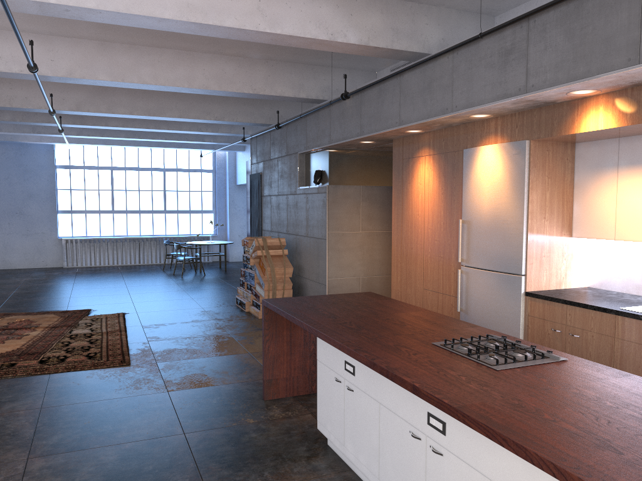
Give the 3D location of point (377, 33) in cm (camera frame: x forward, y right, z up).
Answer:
(569, 34, 225)

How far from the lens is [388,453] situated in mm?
3252

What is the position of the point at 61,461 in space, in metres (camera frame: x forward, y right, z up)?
(3.99, -2.03, -1.50)

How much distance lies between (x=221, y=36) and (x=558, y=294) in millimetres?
3999

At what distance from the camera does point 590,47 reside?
382 centimetres

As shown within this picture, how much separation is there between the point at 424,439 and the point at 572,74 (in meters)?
2.78

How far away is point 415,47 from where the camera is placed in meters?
5.89

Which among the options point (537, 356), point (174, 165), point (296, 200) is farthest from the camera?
point (174, 165)

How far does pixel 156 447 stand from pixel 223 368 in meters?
2.05

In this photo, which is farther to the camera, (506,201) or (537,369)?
(506,201)

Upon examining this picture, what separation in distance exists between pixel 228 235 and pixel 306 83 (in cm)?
1035

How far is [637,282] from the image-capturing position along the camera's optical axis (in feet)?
16.3

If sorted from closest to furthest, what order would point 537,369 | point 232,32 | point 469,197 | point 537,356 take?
point 537,369, point 537,356, point 232,32, point 469,197

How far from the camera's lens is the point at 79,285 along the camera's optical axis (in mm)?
12621

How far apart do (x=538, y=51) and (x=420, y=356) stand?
102 inches

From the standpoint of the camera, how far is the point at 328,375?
13.4 feet

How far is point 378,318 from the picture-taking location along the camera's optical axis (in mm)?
4329

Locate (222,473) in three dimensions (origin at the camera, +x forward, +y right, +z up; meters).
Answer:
(3.81, -0.83, -1.52)

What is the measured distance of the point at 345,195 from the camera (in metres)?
8.35

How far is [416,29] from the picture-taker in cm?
587

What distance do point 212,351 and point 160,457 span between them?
2959 mm

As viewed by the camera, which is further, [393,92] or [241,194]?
[241,194]

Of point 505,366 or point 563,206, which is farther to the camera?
point 563,206
